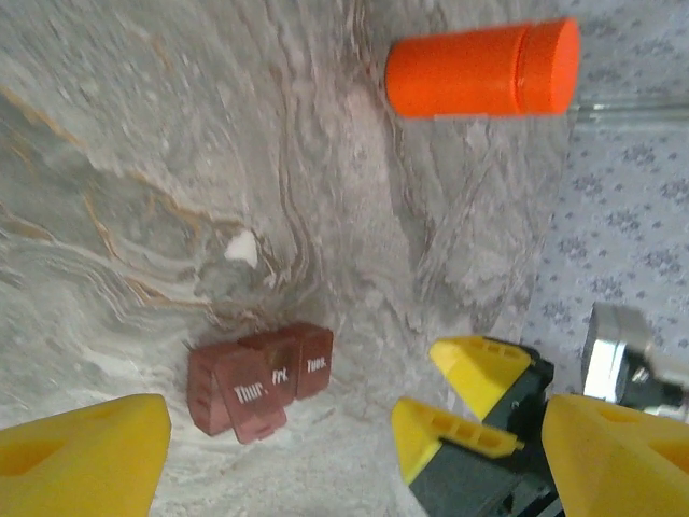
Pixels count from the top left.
### Is the orange bottle near x=479, y=69 in excess of 30 cm from the lens?
no

### Length of the straight line joining pixel x=259, y=350 and the orange bottle near x=479, y=69 (centimeters)? Just the number.
20.0

### need distance pixel x=575, y=163 to pixel x=482, y=476
Use centimeters. Just the number.
71.6

### Which is further off, pixel x=23, y=200 or pixel x=259, y=350?
pixel x=259, y=350

### how far away is pixel x=484, y=185 from the camera in this shot
Use centimeters. Just the number.
45.4

### Give me the range from the camera to pixel x=575, y=163. Use centimeters. Just the number.
75.5

